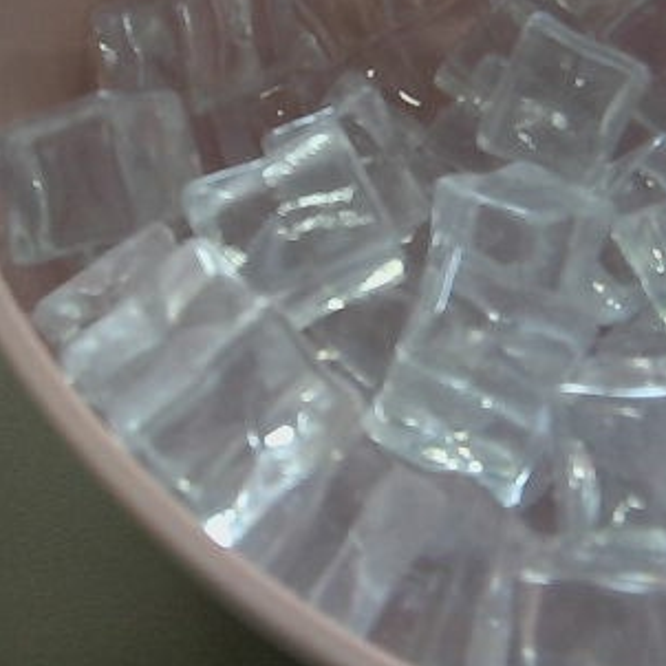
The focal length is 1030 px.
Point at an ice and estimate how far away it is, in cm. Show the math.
Location: (89, 168)
Edges: (67, 105), (116, 242)
Apparent size = √((116 - 67)² + (242 - 105)²) = 145 px
True size ≈ 2.0 cm
Depth = focal length × true size / apparent size = 1030 × 2.0 / 145 = 14.2 cm
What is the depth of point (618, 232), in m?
0.182
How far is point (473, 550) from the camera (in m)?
0.128
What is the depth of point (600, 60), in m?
0.207
